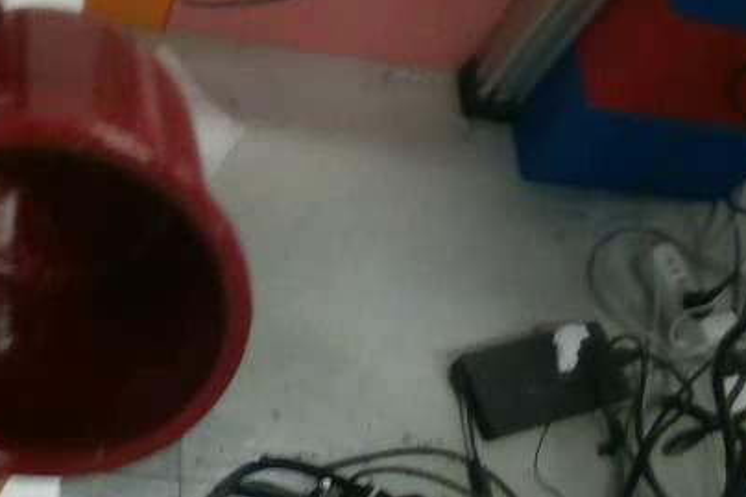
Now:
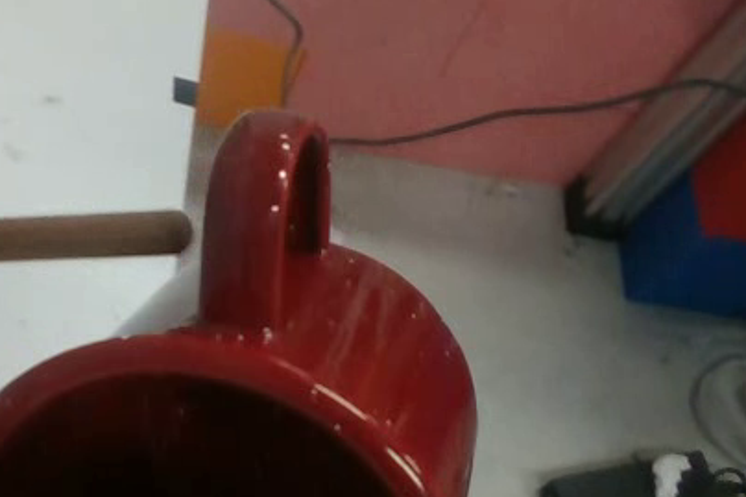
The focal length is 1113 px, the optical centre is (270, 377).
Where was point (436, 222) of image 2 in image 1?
[335, 112]
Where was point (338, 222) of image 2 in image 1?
[238, 115]
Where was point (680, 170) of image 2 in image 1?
[567, 47]
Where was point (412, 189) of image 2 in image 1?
[309, 79]
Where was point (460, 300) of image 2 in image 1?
[363, 187]
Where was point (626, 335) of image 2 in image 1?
[524, 214]
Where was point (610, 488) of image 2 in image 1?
[515, 359]
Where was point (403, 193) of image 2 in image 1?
[300, 83]
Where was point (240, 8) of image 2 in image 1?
out of view
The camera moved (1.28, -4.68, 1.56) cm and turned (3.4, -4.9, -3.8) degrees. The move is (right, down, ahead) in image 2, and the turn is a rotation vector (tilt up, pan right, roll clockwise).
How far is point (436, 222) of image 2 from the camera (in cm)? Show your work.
In image 1: (335, 112)
Lens distortion: small
Without the rotation = (335, 112) rotated by (-3.4, 4.9, 3.8) degrees = (445, 187)
Parallax in y = 187 - 222 = -35 px
Pixels from centre = 187 - 377 = -190 px
Depth = (focal length * move down - pixels from centre * move ahead) / parallax = (1113 * (-4.68) - (-190) * 1.56) / (-35) = (-5208.84 - (-296.4)) / (-35) = -4912.44 / (-35) = 140.4 cm
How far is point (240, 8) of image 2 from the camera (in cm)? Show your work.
In image 1: out of view, so can't triangulate
Estimated depth ≈ 118.4 cm
